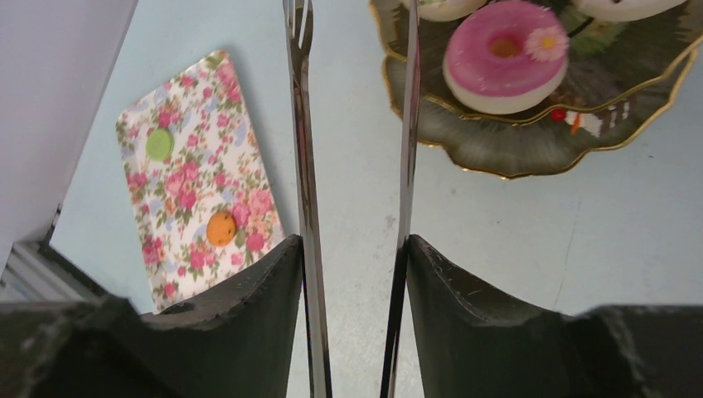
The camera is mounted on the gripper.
> If this image were projected onto a see-through screen, is the dark gold-rimmed tiered stand @ [514, 158] on the left or right for viewers on the projector's side?
right
> Which half of the photo, left or right, would you crop off to get rid of the part of the dark gold-rimmed tiered stand @ [514, 158]?
right
> Would a rule saying the gripper must be to the right of the pink iced toy doughnut @ [504, 59], in the camera's view, be satisfied?
no
